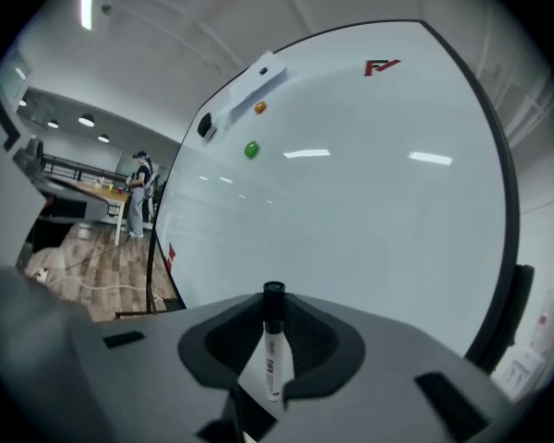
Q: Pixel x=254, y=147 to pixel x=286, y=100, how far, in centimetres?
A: 11.5 cm
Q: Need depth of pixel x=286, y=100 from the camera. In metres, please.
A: 0.215 m
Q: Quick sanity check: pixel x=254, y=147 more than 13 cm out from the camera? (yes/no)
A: yes
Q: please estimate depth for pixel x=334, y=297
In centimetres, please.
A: 11.6 cm
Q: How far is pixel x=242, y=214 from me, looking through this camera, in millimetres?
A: 215 mm
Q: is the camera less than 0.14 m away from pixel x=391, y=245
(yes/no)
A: yes
